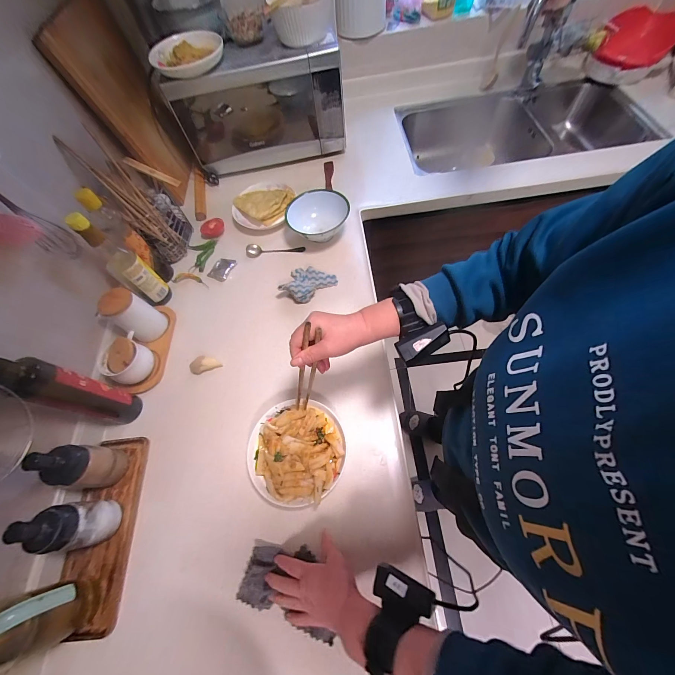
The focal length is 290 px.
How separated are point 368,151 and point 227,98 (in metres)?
0.525

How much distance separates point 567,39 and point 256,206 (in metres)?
1.124

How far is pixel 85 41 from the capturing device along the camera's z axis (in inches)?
24.71

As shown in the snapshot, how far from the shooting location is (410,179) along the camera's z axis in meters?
0.885

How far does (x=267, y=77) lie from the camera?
73.0cm

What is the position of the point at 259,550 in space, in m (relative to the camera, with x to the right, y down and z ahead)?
(-0.127, 0.346, 0.471)

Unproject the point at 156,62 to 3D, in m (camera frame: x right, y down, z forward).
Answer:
(-0.416, -0.633, 0.667)

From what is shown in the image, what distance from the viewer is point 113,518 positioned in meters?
0.500

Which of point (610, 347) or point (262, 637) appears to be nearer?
point (610, 347)

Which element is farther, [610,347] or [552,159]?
[552,159]

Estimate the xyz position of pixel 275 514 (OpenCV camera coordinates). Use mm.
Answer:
(-108, 305, 500)

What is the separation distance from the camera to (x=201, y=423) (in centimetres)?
58.8

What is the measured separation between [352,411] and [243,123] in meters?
1.142

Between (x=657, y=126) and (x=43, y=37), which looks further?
(x=657, y=126)

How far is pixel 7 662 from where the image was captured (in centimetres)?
35.4

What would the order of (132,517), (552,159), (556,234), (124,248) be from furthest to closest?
(552,159)
(124,248)
(132,517)
(556,234)

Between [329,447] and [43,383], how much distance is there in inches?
17.75

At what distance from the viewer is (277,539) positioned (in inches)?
19.02

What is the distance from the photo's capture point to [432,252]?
1076mm

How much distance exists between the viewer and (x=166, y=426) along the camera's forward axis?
1.908ft

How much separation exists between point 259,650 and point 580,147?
6.097 ft

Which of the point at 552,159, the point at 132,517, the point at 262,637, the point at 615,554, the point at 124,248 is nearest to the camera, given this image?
the point at 615,554

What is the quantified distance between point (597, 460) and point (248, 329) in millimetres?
637
